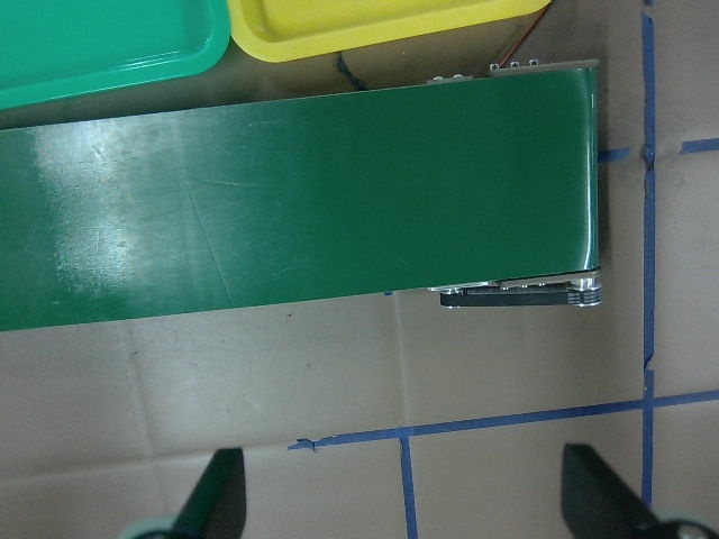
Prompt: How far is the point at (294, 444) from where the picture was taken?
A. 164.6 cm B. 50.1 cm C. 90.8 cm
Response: B

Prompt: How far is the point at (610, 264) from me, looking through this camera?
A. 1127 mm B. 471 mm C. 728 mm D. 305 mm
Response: B

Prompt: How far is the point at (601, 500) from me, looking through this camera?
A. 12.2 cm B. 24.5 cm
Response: A

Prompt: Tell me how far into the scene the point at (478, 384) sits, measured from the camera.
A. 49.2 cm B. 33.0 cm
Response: A

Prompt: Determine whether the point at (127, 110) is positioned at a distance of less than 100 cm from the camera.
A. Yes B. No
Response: A

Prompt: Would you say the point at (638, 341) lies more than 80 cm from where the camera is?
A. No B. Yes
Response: A

